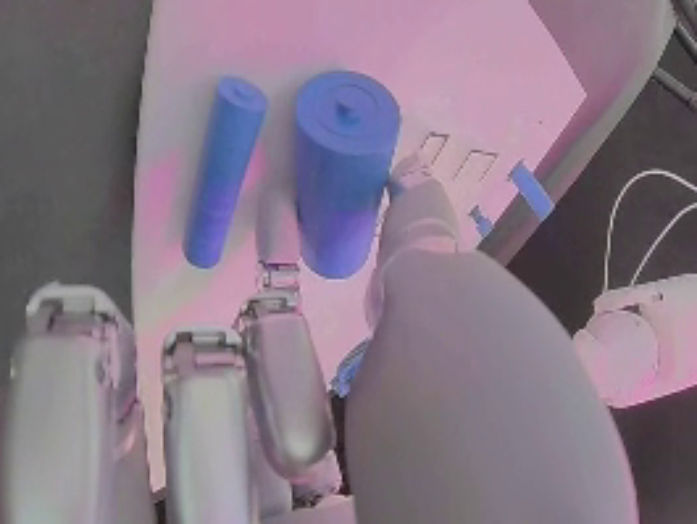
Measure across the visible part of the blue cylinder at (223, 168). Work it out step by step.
True size ≈ 4.9 cm
Opposite edges: (199, 267), (245, 83)
Size in pixels = √((245 - 199)² + (267 - 83)²) = 190 px
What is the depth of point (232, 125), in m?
0.083
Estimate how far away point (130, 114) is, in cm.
8.0
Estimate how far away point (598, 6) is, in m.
0.189
